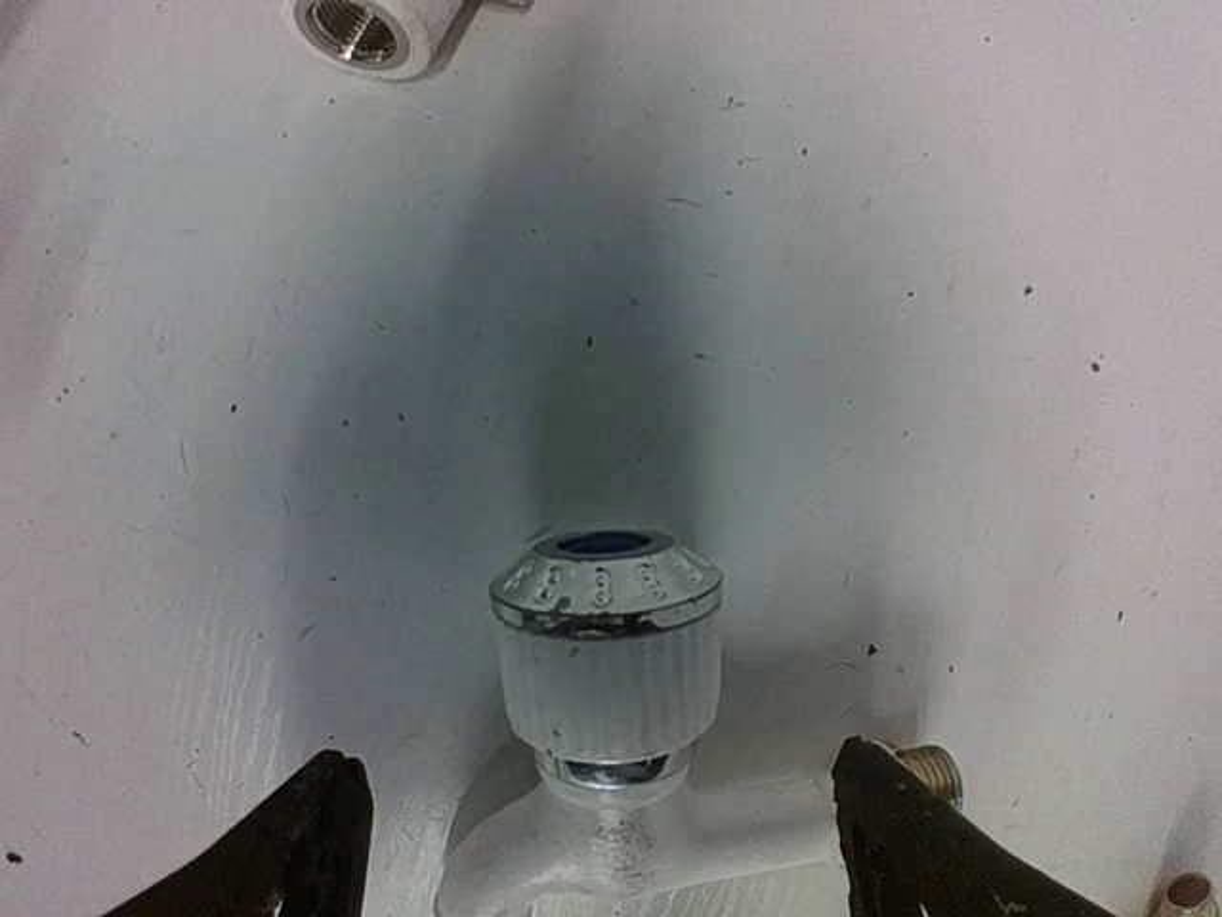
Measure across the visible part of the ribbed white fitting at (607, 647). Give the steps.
True size ≈ 3.4 cm
Edges: (499, 647), (718, 647)
Size in pixels = 718 − 499 = 219 px
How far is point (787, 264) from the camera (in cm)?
13.7
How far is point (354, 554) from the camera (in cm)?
12.6
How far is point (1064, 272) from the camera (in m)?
0.143
